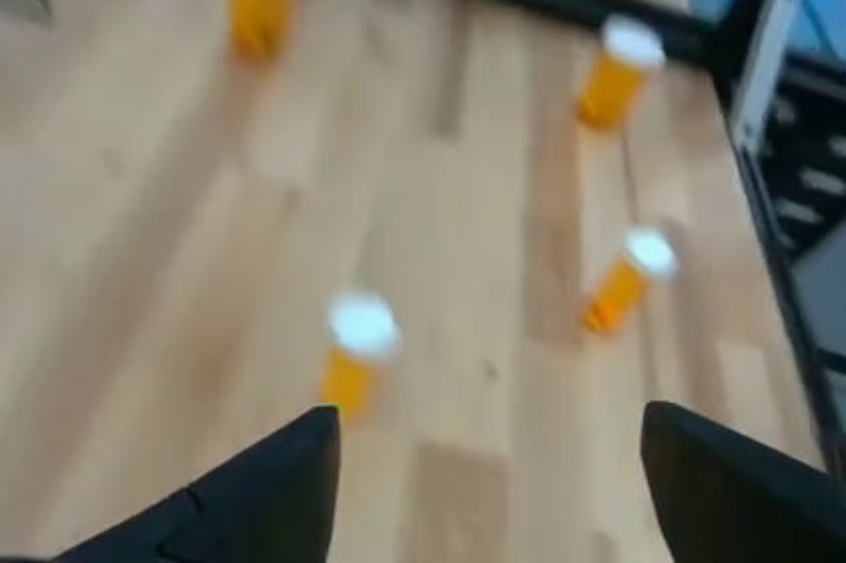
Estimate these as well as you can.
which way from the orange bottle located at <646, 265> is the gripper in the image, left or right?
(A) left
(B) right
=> (A) left
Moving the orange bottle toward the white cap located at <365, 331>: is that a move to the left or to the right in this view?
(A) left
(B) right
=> (A) left
